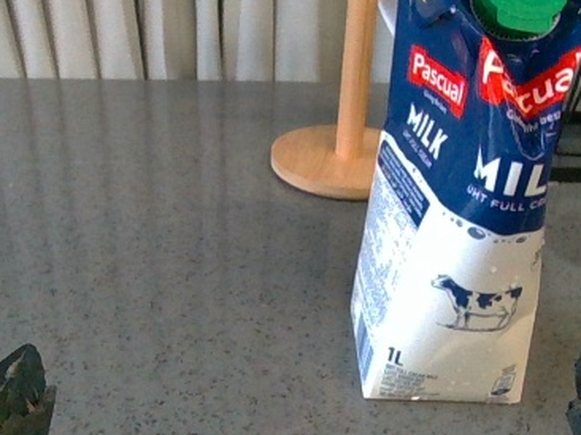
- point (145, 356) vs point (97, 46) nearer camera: point (145, 356)
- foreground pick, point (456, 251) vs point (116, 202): point (456, 251)
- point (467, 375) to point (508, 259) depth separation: 4.9 cm
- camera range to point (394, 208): 28.8 cm
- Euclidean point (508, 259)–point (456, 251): 1.9 cm
